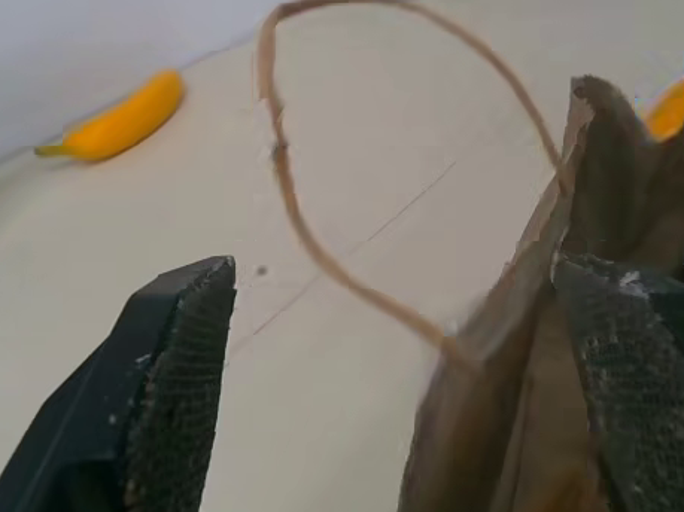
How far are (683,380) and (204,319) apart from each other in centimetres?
6.3

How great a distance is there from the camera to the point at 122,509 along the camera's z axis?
6.2cm

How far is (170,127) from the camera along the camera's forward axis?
583mm

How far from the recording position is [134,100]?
575 millimetres

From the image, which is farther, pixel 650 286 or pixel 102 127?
pixel 102 127

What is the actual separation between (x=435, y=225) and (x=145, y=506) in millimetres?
334

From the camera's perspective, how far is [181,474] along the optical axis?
0.248ft

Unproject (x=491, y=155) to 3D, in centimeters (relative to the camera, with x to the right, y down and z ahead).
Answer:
(11.1, -7.6, 43.7)

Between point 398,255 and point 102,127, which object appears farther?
point 102,127

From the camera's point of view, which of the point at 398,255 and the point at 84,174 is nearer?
the point at 398,255

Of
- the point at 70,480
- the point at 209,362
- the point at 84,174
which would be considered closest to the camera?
the point at 70,480

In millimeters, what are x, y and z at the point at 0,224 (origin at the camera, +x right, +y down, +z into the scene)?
(-293, -28, 507)

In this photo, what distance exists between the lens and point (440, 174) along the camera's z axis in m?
0.432

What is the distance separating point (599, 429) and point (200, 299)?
0.062 m

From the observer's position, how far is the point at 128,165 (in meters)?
0.540

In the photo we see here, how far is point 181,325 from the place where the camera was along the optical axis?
77 millimetres

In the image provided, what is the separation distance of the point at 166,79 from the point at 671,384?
60.7 centimetres

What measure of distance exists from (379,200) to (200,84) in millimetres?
334

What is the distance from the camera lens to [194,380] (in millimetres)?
81

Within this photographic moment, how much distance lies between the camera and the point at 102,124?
0.548m

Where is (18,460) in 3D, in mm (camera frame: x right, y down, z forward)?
(-33, 21, 62)

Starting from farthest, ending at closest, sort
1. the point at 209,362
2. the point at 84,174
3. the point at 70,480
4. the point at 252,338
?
the point at 84,174, the point at 252,338, the point at 209,362, the point at 70,480

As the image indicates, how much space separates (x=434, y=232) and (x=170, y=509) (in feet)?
1.052
